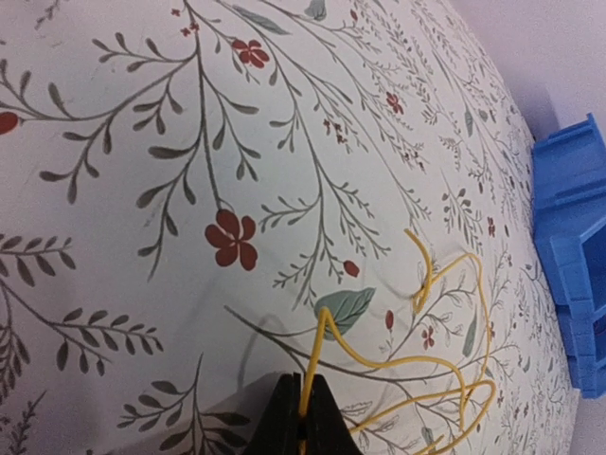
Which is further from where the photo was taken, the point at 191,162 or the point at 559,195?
the point at 559,195

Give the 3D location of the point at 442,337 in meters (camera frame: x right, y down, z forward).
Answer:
(0.076, 0.061, 0.153)

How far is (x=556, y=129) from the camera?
43.3 cm

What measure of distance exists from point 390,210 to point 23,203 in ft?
0.462

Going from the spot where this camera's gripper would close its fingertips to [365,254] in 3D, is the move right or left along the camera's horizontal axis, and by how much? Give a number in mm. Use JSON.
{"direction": "right", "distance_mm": 27}

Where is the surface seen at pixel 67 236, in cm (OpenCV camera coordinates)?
(-6.0, 0.3, 6.9)

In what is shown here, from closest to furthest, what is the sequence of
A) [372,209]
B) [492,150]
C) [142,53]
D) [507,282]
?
[142,53]
[372,209]
[507,282]
[492,150]

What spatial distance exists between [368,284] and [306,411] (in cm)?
6.2

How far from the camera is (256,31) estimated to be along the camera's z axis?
0.121m

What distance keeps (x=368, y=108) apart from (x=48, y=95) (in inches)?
5.46

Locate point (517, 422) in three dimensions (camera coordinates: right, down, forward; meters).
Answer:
(0.201, 0.184, 0.212)

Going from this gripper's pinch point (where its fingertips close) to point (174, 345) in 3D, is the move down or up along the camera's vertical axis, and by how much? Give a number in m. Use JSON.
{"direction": "up", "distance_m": 0.018}

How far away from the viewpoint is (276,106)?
0.388 ft

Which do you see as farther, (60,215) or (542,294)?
(542,294)

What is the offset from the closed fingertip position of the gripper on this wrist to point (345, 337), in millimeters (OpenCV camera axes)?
(17, -9, 21)

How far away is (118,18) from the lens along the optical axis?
0.086m

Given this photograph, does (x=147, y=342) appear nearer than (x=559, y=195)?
Yes

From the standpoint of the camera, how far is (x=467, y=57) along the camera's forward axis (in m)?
0.296

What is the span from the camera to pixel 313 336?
0.107 m

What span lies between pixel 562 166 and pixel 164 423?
1.532 ft

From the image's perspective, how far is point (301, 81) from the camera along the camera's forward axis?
13.0cm

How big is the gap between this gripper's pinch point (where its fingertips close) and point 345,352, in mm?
26

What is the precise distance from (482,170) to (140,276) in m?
0.252

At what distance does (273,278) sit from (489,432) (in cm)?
21.4

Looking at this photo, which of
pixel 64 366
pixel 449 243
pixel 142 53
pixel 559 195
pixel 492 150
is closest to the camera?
pixel 64 366

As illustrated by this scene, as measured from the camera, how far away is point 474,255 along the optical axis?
19.2 centimetres

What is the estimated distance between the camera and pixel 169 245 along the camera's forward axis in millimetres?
85
